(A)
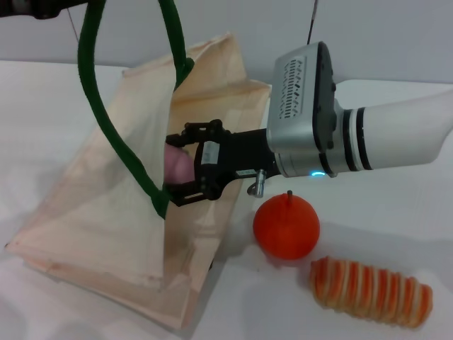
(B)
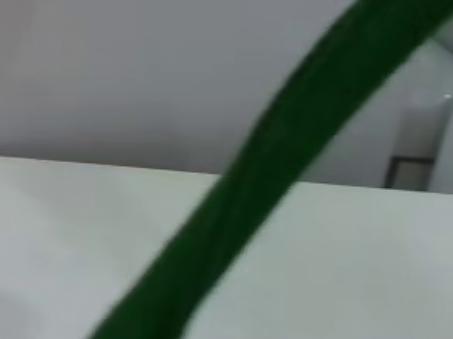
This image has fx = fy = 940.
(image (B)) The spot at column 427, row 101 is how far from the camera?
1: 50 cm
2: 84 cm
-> 2: 84 cm
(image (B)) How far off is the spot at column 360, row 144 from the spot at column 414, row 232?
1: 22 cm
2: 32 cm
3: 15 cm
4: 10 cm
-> 3: 15 cm
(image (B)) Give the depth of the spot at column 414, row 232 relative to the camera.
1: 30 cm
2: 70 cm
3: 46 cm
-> 2: 70 cm
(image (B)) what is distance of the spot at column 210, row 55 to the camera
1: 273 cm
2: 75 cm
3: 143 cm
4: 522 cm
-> 2: 75 cm
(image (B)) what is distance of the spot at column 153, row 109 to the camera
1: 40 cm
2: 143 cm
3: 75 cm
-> 3: 75 cm
